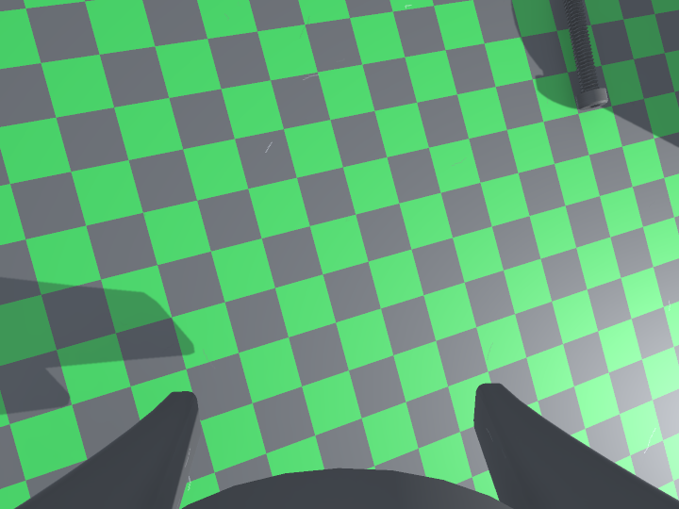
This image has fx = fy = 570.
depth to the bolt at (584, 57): 18.8 cm
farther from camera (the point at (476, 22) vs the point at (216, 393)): the point at (476, 22)
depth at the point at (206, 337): 15.5 cm
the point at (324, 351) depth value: 16.4 cm
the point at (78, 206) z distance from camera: 14.8 cm
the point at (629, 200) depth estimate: 19.8 cm
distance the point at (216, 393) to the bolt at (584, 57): 15.6 cm
